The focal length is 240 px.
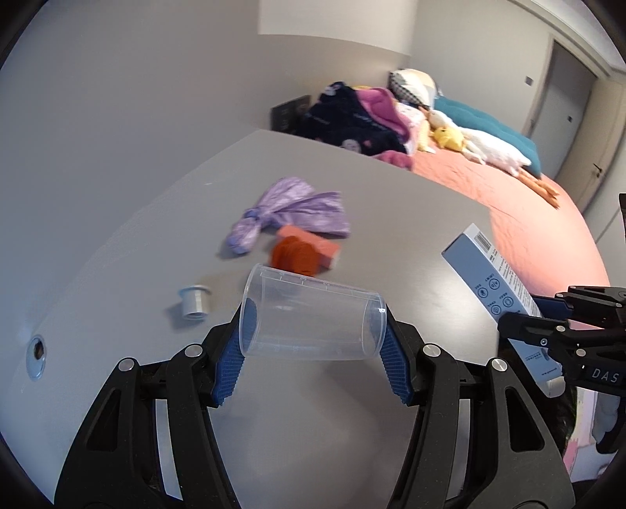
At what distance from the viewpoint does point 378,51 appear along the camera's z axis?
92.7 centimetres

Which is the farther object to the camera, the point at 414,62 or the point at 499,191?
the point at 414,62

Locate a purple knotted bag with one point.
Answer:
(289,215)

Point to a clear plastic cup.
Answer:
(313, 317)

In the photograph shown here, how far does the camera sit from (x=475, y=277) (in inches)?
5.37

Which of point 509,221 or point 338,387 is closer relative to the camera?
point 338,387

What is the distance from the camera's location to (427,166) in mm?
1009

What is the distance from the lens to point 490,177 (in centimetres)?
106.0

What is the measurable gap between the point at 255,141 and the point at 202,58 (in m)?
0.207

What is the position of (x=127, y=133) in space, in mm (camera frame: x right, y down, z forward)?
(-247, -153, 221)

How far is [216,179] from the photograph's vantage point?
0.348 m

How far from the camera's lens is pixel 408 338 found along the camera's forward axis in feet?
0.277

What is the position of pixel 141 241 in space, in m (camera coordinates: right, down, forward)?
(-0.225, -0.010, 0.256)

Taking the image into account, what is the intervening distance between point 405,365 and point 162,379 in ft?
0.274

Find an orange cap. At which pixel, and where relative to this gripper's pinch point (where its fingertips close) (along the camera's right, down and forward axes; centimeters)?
[293,255], offset (-1.8, -3.0, 7.7)

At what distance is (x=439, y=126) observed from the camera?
1.285 meters

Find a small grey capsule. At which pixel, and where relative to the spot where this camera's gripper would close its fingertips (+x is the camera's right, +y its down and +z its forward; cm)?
[194, 302], offset (-11.0, 1.4, 6.8)

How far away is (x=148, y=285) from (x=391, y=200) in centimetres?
33.8

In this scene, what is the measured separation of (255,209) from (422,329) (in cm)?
22.3

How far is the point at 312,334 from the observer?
0.289 ft

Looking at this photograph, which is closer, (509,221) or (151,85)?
(151,85)

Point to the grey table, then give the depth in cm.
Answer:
[411, 219], 31.4 cm
